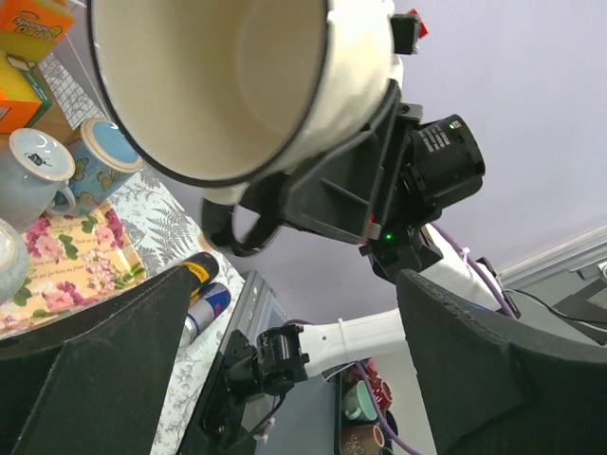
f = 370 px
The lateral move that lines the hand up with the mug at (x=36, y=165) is 10.6 inches to the left.
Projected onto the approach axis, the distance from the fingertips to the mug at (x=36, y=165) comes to 8.4 inches.
